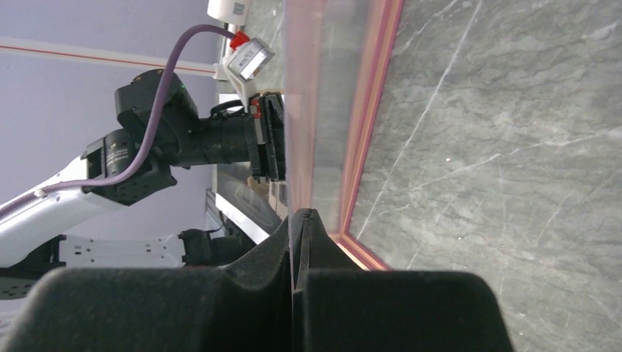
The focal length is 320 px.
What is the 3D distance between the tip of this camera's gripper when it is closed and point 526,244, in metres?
0.196

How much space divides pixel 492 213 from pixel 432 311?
0.893 feet

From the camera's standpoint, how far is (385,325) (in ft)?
0.097

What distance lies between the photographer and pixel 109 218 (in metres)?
0.817

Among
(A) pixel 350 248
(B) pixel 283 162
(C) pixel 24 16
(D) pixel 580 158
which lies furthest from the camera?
(C) pixel 24 16

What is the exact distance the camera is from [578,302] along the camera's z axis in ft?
0.718

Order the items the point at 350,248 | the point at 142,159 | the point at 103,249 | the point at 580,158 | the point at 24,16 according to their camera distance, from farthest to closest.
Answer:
the point at 24,16
the point at 103,249
the point at 350,248
the point at 142,159
the point at 580,158

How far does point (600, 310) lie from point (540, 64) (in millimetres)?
175

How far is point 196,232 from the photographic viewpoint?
0.642 metres

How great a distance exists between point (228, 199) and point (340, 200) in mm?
462

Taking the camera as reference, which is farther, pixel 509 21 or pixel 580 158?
pixel 509 21

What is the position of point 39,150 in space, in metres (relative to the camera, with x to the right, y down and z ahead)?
(-0.616, -0.053, 0.699)

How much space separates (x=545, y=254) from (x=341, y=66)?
0.902 ft

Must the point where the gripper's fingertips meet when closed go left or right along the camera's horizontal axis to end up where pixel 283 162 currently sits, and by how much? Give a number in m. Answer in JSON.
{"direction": "left", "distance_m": 0.033}

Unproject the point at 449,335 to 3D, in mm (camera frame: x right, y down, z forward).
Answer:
(12, 15, 29)

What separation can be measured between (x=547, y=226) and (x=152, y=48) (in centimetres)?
85.8

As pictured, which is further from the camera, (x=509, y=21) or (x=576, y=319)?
(x=509, y=21)

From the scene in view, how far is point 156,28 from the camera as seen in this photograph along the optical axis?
2.511ft

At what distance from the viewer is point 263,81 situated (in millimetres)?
611

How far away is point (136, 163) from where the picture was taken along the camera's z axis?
0.972 ft

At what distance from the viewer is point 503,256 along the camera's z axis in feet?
0.848

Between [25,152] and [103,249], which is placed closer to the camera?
[103,249]

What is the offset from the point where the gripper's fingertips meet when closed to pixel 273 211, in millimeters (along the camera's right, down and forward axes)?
(-76, 50, 447)

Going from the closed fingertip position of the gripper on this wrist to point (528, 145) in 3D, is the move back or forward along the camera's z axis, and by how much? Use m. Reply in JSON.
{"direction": "forward", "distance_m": 0.091}

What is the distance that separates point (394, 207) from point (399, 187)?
0.024 m

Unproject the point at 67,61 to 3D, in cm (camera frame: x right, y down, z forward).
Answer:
(-54.5, -24.6, 68.7)

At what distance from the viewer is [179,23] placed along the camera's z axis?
78.9 cm
